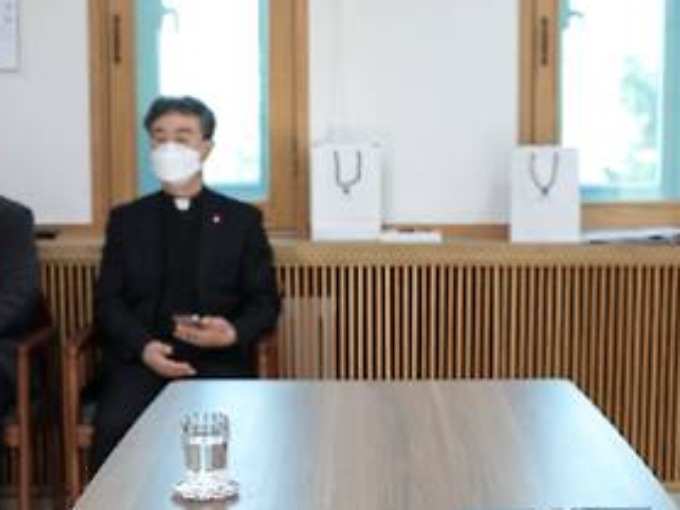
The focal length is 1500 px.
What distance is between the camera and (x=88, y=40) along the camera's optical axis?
5379 mm

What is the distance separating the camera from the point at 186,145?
4.94m

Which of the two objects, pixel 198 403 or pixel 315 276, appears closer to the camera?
pixel 198 403

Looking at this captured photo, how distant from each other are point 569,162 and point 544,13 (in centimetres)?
59

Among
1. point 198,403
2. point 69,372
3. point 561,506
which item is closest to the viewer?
point 561,506

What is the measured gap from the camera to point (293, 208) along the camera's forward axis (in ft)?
18.0

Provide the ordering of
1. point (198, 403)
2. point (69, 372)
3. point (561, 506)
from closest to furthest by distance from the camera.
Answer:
point (561, 506), point (198, 403), point (69, 372)

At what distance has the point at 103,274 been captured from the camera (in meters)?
4.96

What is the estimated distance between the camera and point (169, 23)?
17.9 ft

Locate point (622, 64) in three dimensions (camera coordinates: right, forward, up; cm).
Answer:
(104, 550, 70)

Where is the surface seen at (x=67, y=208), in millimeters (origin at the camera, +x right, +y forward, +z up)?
(-981, 5439, 166)

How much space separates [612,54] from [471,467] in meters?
3.08

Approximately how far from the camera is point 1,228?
16.1 ft

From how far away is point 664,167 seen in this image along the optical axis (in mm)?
5547

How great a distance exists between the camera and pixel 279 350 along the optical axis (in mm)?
5261

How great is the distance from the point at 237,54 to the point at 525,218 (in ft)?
3.93

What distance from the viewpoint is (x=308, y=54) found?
17.7 ft

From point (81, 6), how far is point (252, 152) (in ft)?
2.61

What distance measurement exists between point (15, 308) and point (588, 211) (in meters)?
2.08

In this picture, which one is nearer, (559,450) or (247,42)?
(559,450)

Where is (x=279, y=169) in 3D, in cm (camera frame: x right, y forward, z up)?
(-22, 547, 31)

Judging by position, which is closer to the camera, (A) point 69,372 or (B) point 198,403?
(B) point 198,403

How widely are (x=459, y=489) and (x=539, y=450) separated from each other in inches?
12.7
